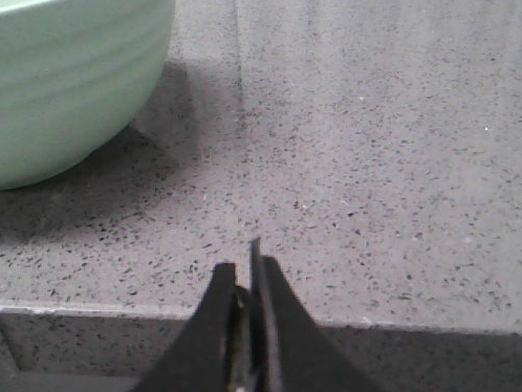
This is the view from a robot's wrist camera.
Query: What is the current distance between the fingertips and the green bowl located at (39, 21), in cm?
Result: The gap is 11.4 centimetres.
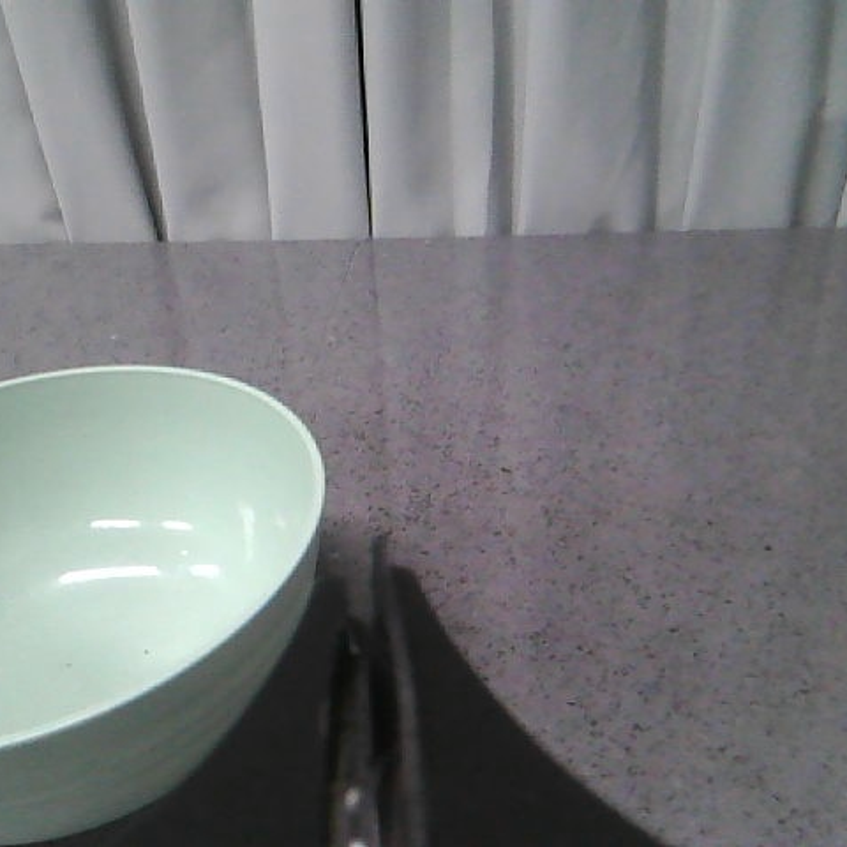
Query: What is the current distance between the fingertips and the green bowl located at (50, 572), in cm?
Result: The gap is 29.6 centimetres.
